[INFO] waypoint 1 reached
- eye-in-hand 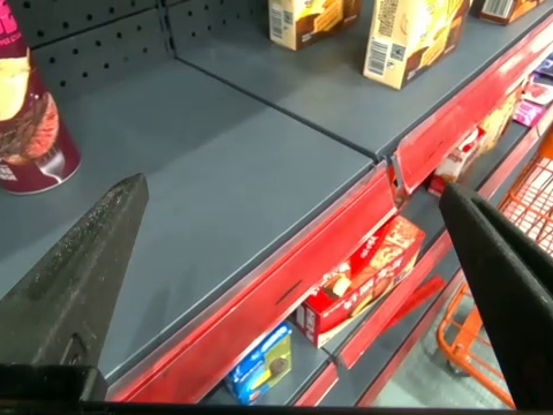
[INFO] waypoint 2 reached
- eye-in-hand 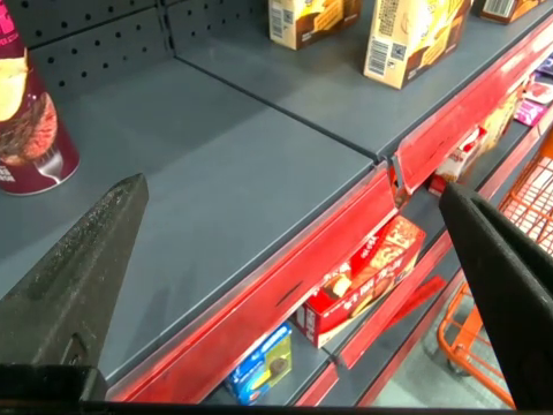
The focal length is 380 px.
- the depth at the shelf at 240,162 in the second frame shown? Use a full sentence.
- The shelf at 240,162 in the second frame shown has a depth from the camera of 11.5 inches.
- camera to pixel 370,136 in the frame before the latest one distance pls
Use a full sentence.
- Along the camera's viewing axis, pixel 370,136 in the frame before the latest one is 12.4 inches out.
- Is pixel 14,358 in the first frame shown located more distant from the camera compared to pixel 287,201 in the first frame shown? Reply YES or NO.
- NO
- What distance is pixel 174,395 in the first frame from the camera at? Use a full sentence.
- The distance between the lens and pixel 174,395 in the first frame is 8.6 inches.
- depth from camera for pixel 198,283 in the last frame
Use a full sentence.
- From the lens, pixel 198,283 in the last frame is about 8.7 inches away.
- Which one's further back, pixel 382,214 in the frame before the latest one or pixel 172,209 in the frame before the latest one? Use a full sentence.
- Of pixel 382,214 in the frame before the latest one and pixel 172,209 in the frame before the latest one, the more distant from the viewpoint is pixel 382,214 in the frame before the latest one.
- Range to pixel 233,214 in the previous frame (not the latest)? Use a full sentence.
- The depth of pixel 233,214 in the previous frame (not the latest) is 10.2 inches.
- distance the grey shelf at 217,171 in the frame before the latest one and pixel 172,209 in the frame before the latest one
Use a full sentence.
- Taking depth into account, the grey shelf at 217,171 in the frame before the latest one and pixel 172,209 in the frame before the latest one are 1.9 inches apart.
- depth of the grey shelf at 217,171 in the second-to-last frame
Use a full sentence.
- From the lens, the grey shelf at 217,171 in the second-to-last frame is about 11.3 inches away.
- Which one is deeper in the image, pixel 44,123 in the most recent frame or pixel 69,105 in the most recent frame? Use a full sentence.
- Ranking pixel 69,105 in the most recent frame and pixel 44,123 in the most recent frame by depth, the farther comes out as pixel 69,105 in the most recent frame.
